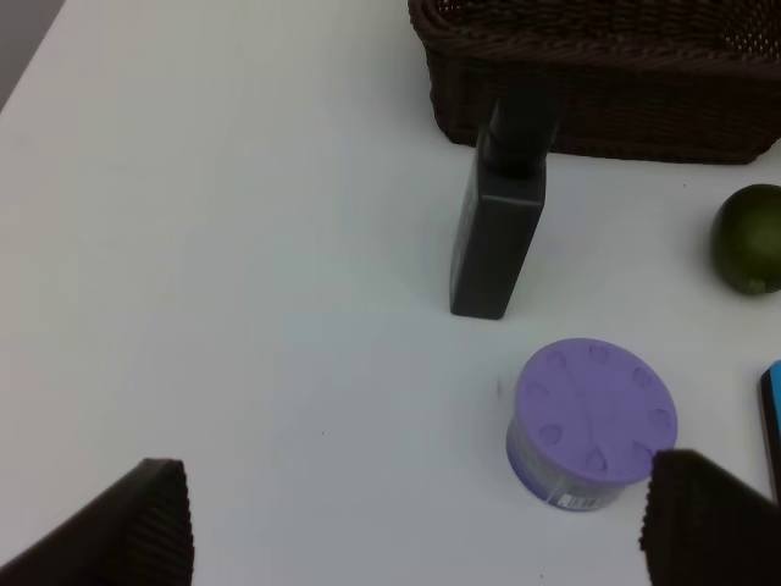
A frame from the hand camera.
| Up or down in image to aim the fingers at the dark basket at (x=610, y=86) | Up. |
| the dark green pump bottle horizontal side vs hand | Right. |
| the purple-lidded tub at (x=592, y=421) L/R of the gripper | Right. |
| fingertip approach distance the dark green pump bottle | 254 millimetres. |
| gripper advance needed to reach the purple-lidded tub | 193 millimetres. |
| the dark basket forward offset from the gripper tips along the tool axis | 373 millimetres. |
